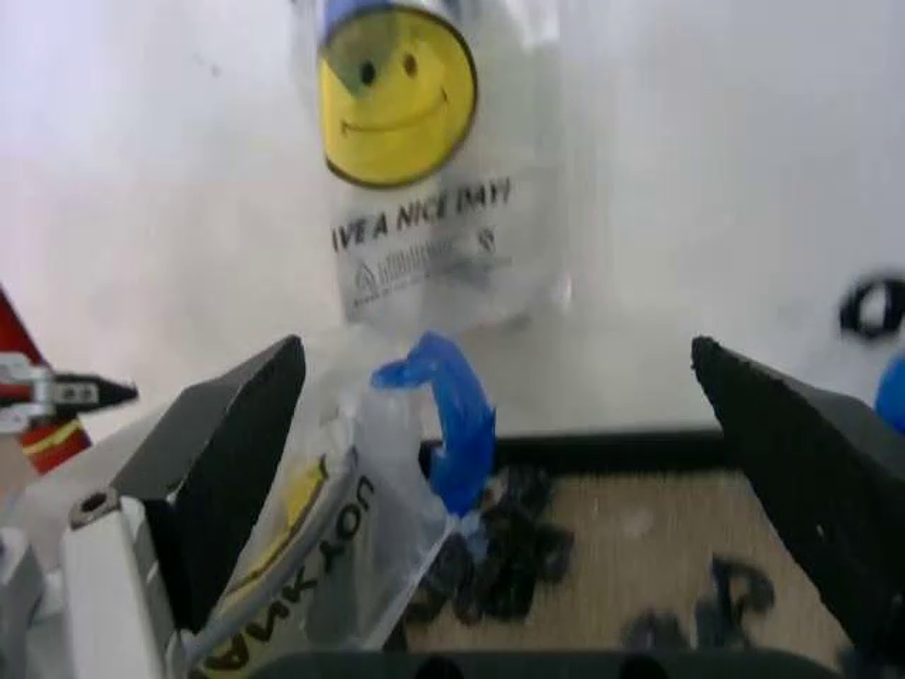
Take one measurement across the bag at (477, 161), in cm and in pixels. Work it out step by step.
Real span: about 21.5 cm
Endpoints: (328, 167), (560, 158)
Span in pixels = sqrt((560 - 328)^2 + (167 - 158)^2) = 232 px
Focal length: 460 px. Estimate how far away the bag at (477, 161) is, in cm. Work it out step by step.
Distance = focal length * real span / span in pixels = 460 * 21.5 / 232 = 42.6 cm
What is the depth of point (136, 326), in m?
0.70
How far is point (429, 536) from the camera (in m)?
0.34
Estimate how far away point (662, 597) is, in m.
0.46
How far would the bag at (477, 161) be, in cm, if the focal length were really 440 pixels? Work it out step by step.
Distance = focal length * real span / span in pixels = 440 * 21.5 / 232 = 40.8 cm
